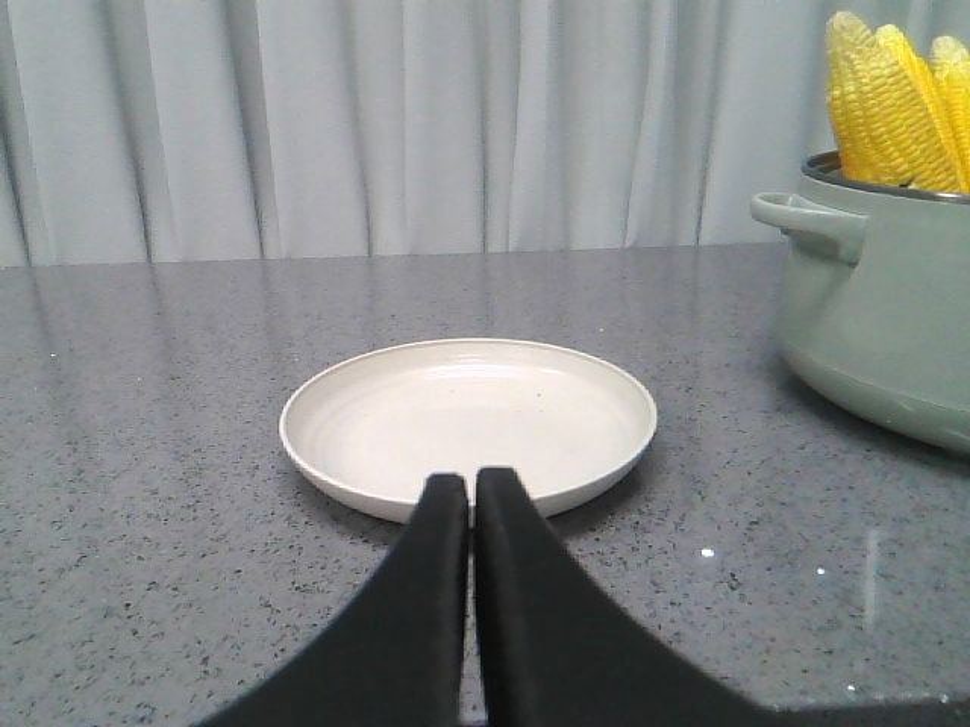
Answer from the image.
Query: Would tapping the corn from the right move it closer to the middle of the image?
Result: yes
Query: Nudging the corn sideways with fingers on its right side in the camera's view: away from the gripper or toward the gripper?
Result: toward the gripper
